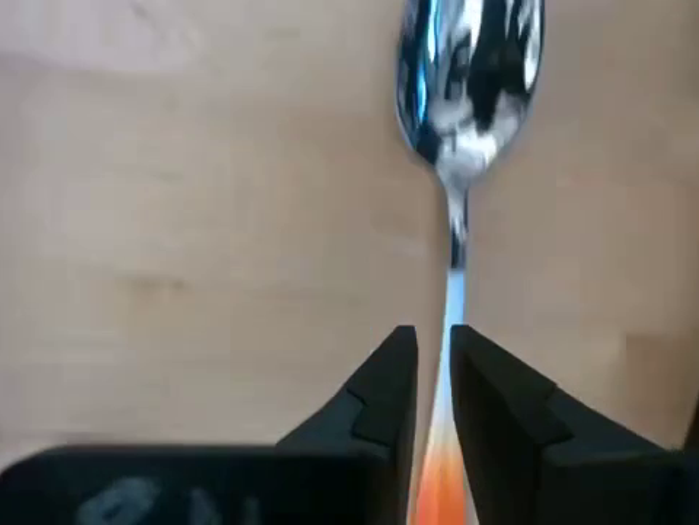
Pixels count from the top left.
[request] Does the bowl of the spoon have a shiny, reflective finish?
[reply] Yes, it is shiny
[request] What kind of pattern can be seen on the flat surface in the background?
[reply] Light wood grain
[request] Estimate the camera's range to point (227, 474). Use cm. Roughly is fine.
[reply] 3
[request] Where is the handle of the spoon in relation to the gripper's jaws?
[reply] The spoon's handle is between the two gripper jaws.
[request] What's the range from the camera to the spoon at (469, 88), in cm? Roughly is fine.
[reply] 11
